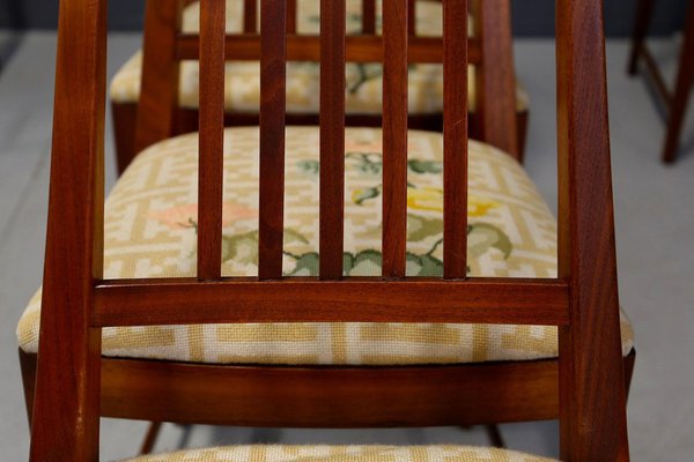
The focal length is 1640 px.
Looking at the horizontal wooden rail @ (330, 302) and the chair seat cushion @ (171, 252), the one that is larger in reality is the chair seat cushion.
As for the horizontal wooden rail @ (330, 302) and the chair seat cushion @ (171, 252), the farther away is the chair seat cushion.
